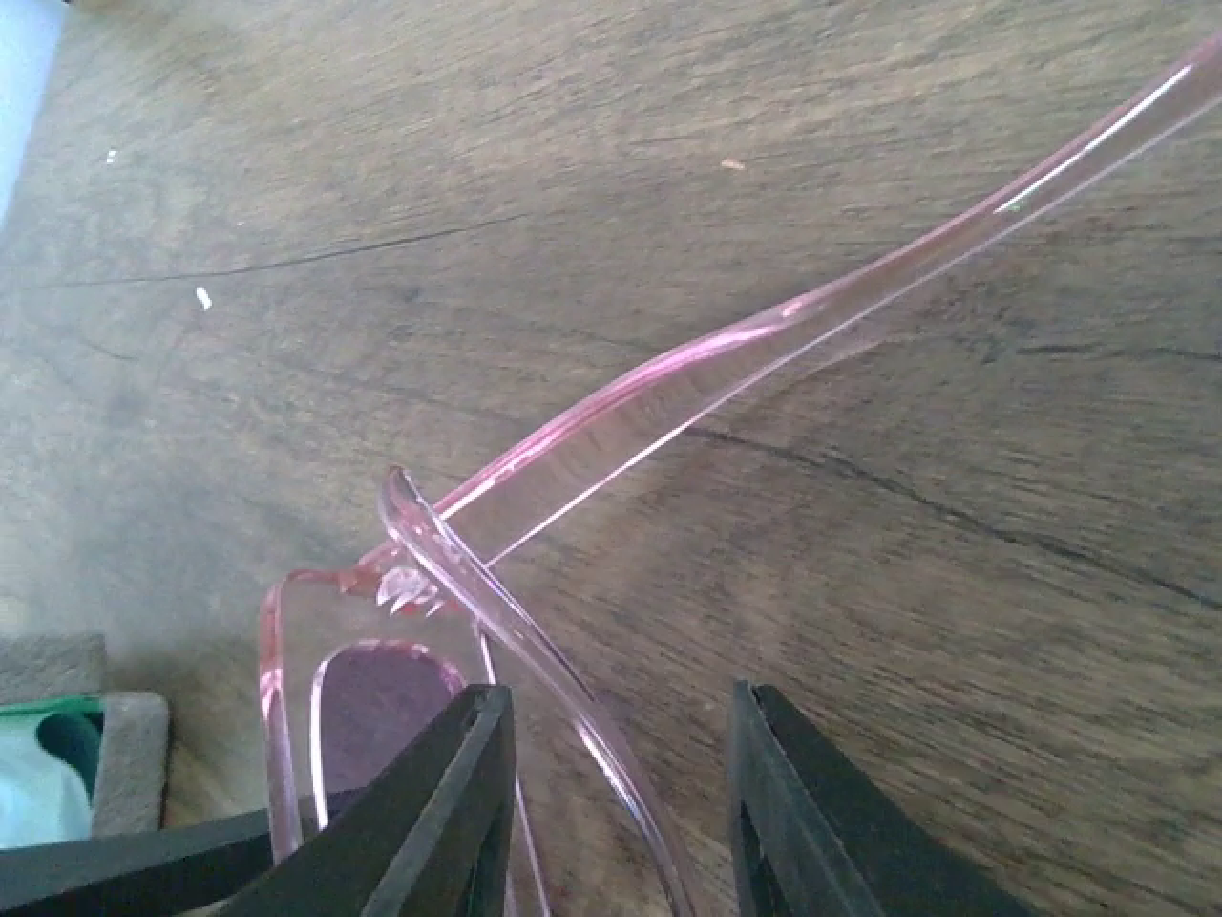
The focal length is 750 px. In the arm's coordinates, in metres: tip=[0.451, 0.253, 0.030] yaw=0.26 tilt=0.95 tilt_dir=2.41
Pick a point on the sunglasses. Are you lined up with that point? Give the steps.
Sunglasses: at (554, 688)
Going straight down, the gripper lands at: (682, 724)
Gap right in the image ~ -0.024 m
Gap up in the image ~ 0.005 m
Image right, in the arm's axes = (cos(yaw), sin(yaw)) = (cos(0.26), sin(0.26)) = (0.966, 0.257)
Image up, in the arm's axes = (-sin(yaw), cos(yaw)) = (-0.257, 0.966)
Move = gap right * image right + gap up * image up = -0.024 * (0.966, 0.257) + 0.005 * (-0.257, 0.966) = (-0.024, -0.001) m
Goal = tip + move = (0.451, 0.253) + (-0.024, -0.001) = (0.427, 0.252) m
Length of the move = sqrt((-0.024)**2 + (-0.001)**2) = 0.024 m
Lined up (within 0.02 m)? 0.024 >= 0.02, so no
